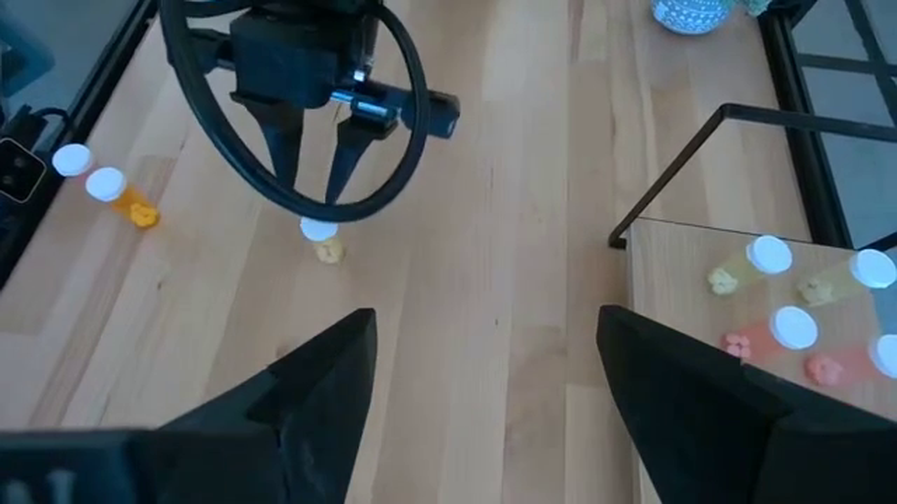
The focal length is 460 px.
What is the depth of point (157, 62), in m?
0.482
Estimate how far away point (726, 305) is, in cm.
35.0
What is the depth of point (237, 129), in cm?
45.1
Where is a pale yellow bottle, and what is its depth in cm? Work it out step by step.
Position in the image: (764, 259)
Opposite edges: (711, 284), (786, 246)
Apparent size = sqrt((786 - 711)^2 + (284 - 246)^2) = 84 px
True size: about 6.1 cm
Distance from the camera = focal length * true size / apparent size = 460 * 6.1 / 84 = 33.4 cm
